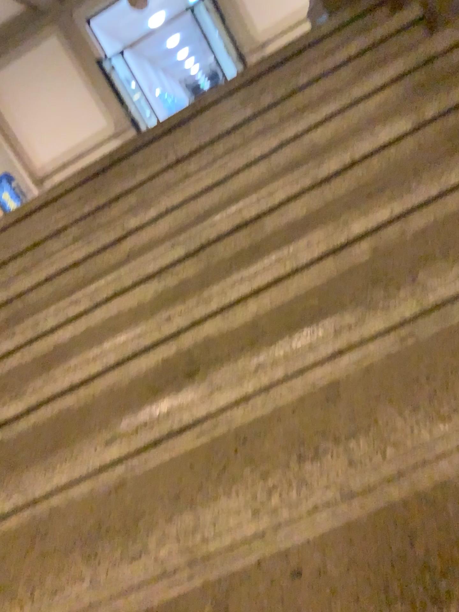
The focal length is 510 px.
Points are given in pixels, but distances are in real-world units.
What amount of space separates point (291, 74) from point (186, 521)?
2075mm

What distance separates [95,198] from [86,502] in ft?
5.35

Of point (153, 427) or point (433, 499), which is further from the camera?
point (153, 427)

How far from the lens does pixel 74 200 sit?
2721 millimetres

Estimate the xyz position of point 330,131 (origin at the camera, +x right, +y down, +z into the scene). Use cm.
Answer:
(41, -68, 205)

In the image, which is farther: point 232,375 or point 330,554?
point 232,375

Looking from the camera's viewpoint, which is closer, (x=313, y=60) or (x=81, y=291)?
(x=81, y=291)

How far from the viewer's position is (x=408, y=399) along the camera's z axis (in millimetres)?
1161

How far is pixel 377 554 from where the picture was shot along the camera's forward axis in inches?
40.7

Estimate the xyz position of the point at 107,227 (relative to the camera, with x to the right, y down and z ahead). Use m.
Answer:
(-0.56, -0.34, 2.38)

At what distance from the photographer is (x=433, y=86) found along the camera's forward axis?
1.89 metres

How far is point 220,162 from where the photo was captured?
223 cm

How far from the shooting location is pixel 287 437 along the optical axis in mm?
1267

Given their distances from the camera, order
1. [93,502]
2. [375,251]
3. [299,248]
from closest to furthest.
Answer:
[93,502] < [375,251] < [299,248]

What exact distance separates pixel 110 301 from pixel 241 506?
3.64 ft

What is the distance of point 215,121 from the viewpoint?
2.53 metres

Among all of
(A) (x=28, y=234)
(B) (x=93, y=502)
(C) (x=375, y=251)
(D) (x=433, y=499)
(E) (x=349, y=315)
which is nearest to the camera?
(D) (x=433, y=499)

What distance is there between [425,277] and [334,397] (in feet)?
1.31

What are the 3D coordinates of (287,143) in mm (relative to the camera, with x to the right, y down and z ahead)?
(239, -635, 2076)

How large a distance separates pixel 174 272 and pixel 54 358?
559mm

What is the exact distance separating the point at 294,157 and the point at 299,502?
1317 millimetres

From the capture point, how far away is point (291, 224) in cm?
178

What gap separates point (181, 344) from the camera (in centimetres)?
174
